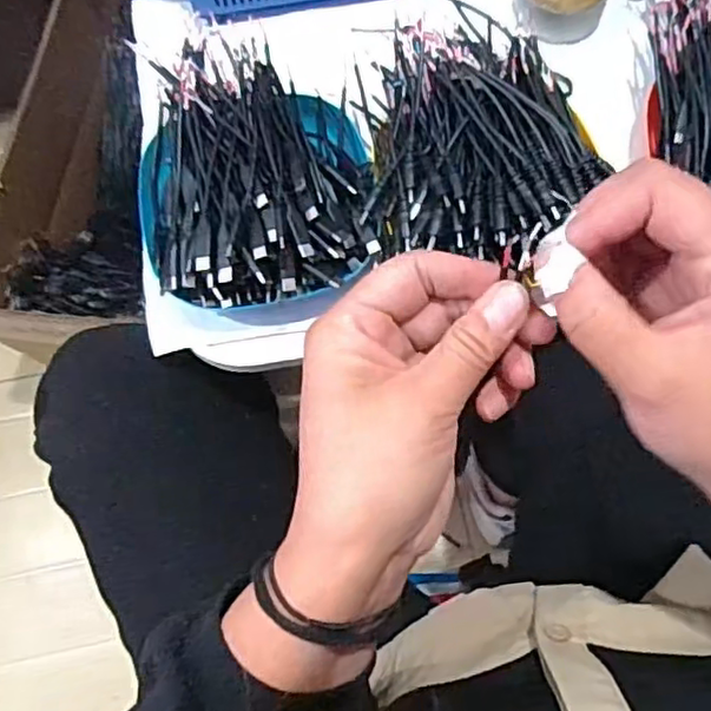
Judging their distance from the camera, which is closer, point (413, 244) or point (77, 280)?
point (413, 244)

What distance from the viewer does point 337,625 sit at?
259mm

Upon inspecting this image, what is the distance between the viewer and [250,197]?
0.405 metres

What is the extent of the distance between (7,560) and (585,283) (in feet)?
3.025

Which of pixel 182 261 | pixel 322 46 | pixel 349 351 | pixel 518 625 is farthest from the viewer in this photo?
pixel 322 46

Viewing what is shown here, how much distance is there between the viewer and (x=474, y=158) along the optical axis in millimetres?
403

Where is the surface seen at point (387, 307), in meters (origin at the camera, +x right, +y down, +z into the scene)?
(0.012, -0.018, 0.271)

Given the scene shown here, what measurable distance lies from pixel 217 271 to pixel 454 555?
24.23 inches

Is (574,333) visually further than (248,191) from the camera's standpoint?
No

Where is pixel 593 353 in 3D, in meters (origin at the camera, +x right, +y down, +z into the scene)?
(0.079, -0.001, 0.238)

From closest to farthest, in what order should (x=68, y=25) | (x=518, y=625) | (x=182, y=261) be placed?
(x=518, y=625)
(x=182, y=261)
(x=68, y=25)

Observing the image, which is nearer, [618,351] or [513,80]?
[618,351]

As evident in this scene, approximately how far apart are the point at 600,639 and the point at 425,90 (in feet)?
1.031

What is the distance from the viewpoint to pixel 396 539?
0.253m

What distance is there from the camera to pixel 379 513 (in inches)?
9.73

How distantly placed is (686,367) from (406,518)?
4.17 inches

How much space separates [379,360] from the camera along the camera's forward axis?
0.862ft

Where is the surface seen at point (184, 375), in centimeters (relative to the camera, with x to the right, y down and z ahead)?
(-11.5, 1.3, 50.5)

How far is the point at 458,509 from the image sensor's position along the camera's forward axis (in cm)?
90.5

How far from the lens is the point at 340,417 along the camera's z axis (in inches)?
9.99

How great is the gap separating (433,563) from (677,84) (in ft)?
2.080

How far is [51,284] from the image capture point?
0.848 metres

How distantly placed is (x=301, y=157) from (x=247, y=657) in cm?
26.6
